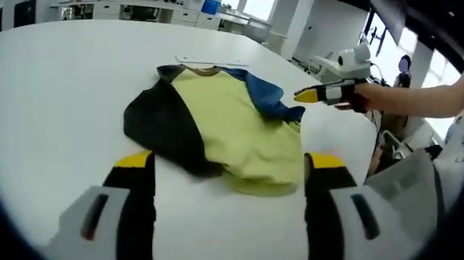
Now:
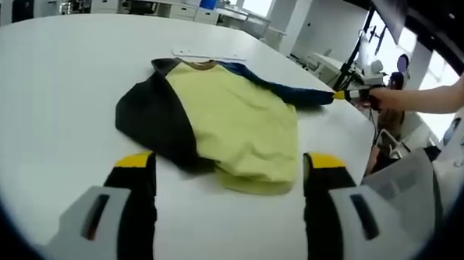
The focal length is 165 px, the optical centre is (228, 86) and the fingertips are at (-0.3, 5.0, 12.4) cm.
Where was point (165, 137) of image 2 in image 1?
[174, 142]
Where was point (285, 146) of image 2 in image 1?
[289, 149]
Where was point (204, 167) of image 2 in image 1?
[212, 171]
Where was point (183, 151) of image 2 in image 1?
[192, 156]
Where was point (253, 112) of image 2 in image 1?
[257, 117]
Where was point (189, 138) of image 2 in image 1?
[197, 144]
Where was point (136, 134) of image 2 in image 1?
[145, 140]
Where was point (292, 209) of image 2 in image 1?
[294, 209]
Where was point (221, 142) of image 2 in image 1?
[227, 147]
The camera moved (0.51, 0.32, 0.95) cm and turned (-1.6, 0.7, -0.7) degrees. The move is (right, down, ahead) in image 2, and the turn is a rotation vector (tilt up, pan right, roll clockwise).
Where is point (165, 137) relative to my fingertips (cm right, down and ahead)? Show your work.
Match in image 1: (174, 142)
Lens distortion: small
Corrected for the turn = (174, 142) rotated by (1.6, -0.7, 0.7) degrees = (172, 136)
Shift in x = 172 - 165 = 7 px, too small to triangulate
Depth ≈ 19.5 cm
Right of the camera ≈ -8.1 cm
Down from the camera ≈ 6.7 cm
From the fingertips = (right, down, depth) - fingertips = (-8.1, 6.7, 19.5) - (-0.3, 5.0, 12.4) = (-7.8, 1.7, 7.1) cm
If I closed now, would that point be between the fingertips? no
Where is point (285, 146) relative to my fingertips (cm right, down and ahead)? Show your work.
Match in image 1: (289, 149)
Lens distortion: too large to triangulate
Depth ≈ 27.2 cm
Right of the camera ≈ 10.4 cm
Down from the camera ≈ 11.0 cm
From the fingertips = (right, down, depth) - fingertips = (10.4, 11.0, 27.2) - (-0.3, 5.0, 12.4) = (10.7, 6.0, 14.8) cm
If I closed now, would that point be between the fingertips? no
